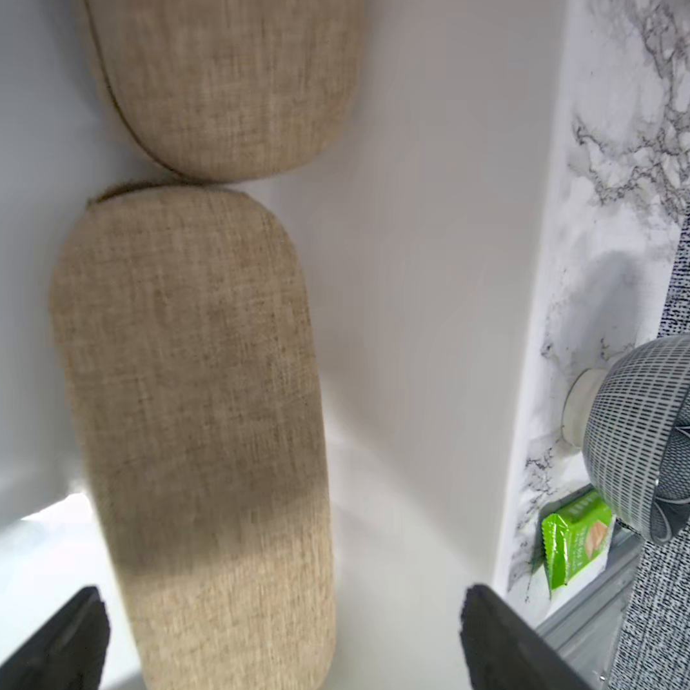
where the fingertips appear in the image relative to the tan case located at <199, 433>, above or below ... Below.
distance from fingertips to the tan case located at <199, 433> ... 44 millimeters.
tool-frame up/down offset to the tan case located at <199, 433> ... Up 33 millimeters.
